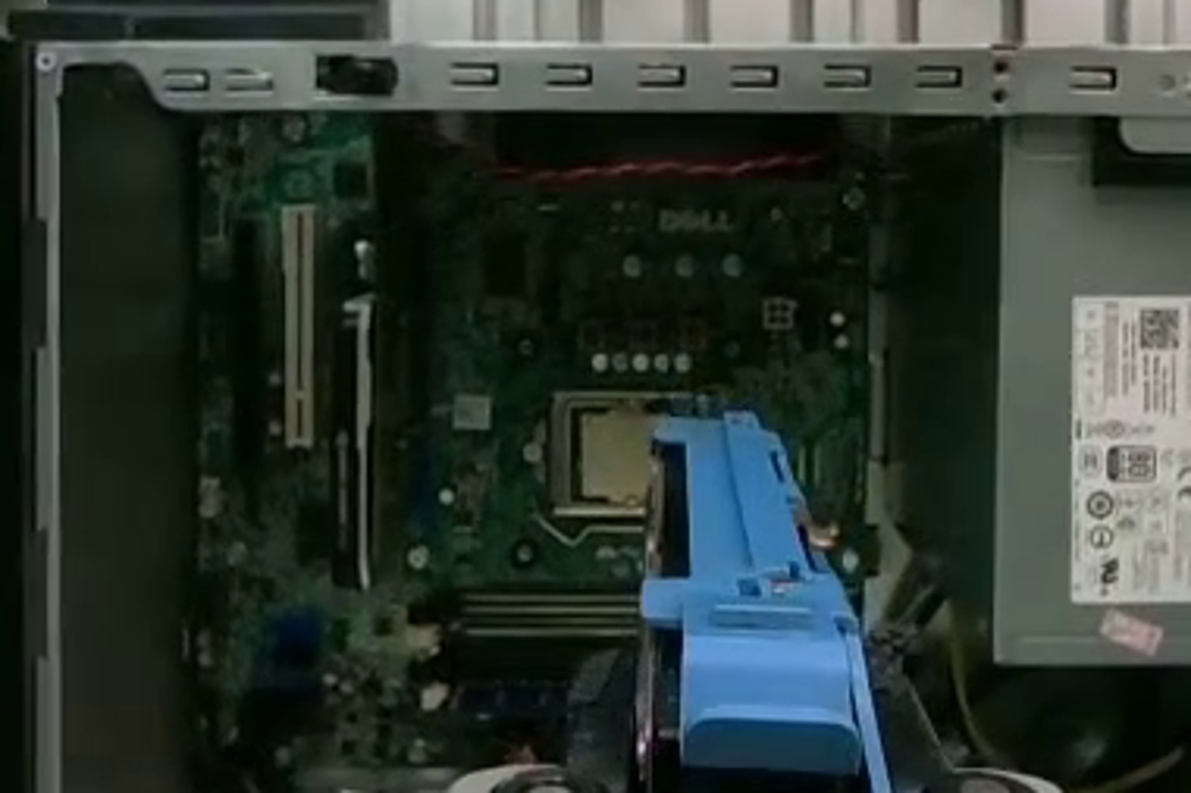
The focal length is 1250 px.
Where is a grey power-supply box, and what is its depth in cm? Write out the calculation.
Pixel: (1154, 396)
Opposite edges: (1131, 117), (1131, 662)
Size in pixels = 662 − 117 = 545 px
Physical size ≈ 13.8 cm
Distance from the camera = focal length × physical size / size in pixels = 1250 × 13.8 / 545 = 31.7 cm
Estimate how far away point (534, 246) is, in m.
0.450
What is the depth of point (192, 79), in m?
0.292
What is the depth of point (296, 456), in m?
0.448
